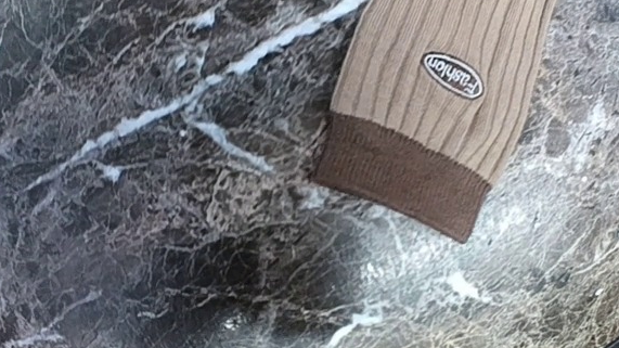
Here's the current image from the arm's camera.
the darker brown cuff width (real) (metres): 0.027
the black-and-white label camera distance (metres): 0.136
the darker brown cuff depth estimate (metres): 0.139
